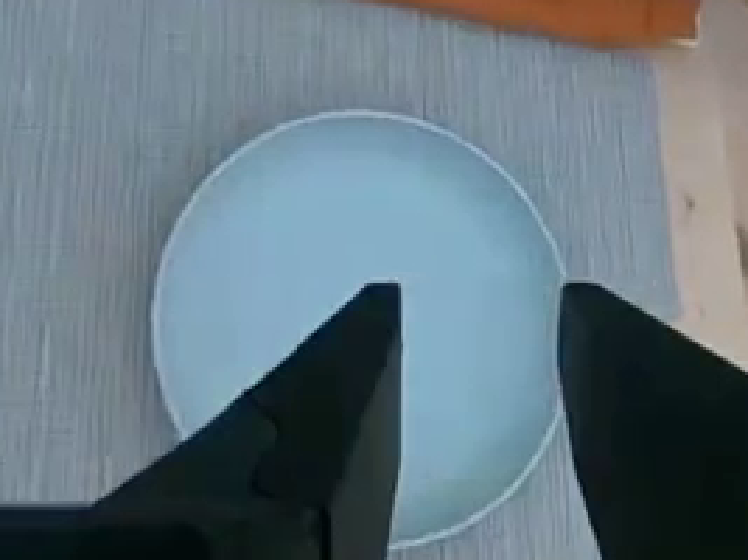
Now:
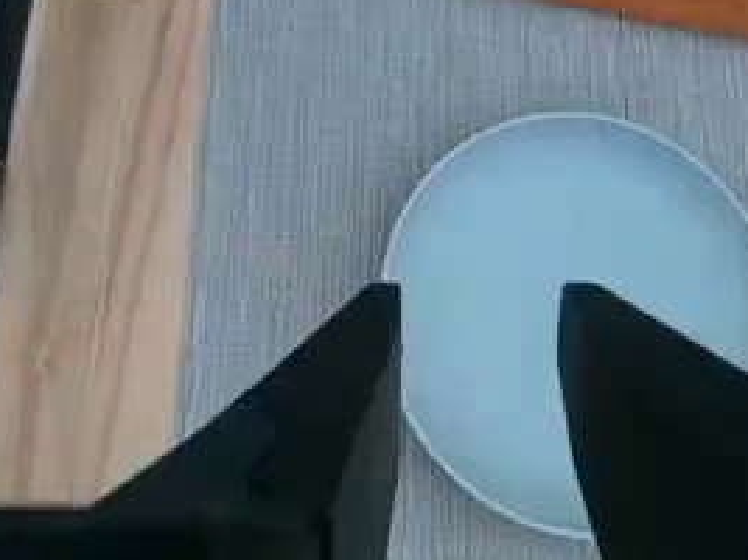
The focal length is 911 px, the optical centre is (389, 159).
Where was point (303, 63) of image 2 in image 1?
[80, 56]
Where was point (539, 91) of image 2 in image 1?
[335, 87]
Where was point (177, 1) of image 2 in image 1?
out of view
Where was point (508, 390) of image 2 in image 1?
hidden
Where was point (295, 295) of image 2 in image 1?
[67, 308]
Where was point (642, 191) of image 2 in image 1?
[439, 191]
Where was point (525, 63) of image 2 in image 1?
[321, 57]
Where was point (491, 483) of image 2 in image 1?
hidden
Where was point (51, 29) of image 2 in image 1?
out of view
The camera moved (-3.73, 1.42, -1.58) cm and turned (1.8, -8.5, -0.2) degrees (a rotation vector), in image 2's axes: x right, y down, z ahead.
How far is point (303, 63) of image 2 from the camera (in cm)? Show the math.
Same point in image 1: (80, 56)
Lens distortion: small
With the camera's turn undone = (80, 56) rotated by (-1.8, 8.5, 0.2) degrees = (225, 87)
Parallax in x = 225 − 303 = -78 px
Pixels from centre = 225 − 389 = -164 px
Depth = (focal length × move right − pixels from centre × move ahead) / parallax = (911 × (-3.73) − (-164) × (-1.58)) / (-78) = (-3398.03 − 259.12) / (-78) = -3657.15 / (-78) = 46.9 cm
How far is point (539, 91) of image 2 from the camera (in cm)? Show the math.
Same point in image 1: (335, 87)
Lens distortion: small
With the camera's turn undone = (335, 87) rotated by (-1.8, 8.5, 0.2) degrees = (471, 116)
Parallax in x = 471 − 539 = -68 px
Pixels from centre = 471 − 389 = 82 px
Depth = (focal length × move right − pixels from centre × move ahead) / parallax = (911 × (-3.73) − 82 × (-1.58)) / (-68) = (-3398.03 − (-129.56)) / (-68) = -3268.47 / (-68) = 48.1 cm
